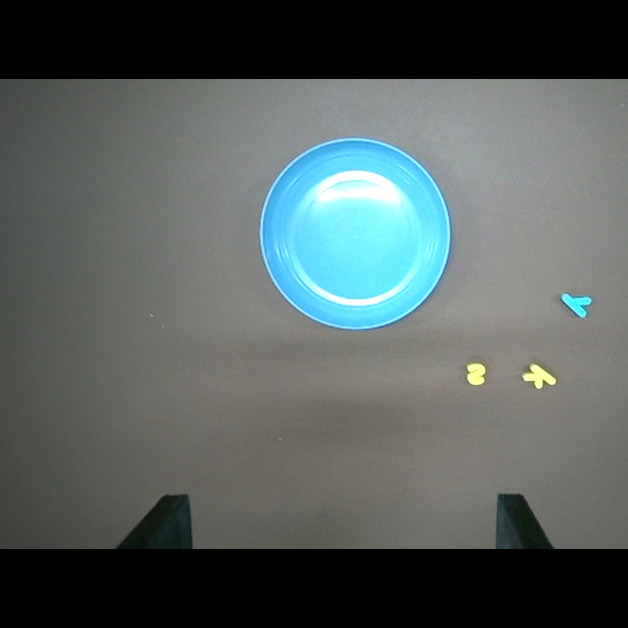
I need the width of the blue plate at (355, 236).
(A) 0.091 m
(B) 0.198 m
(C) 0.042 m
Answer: (B)
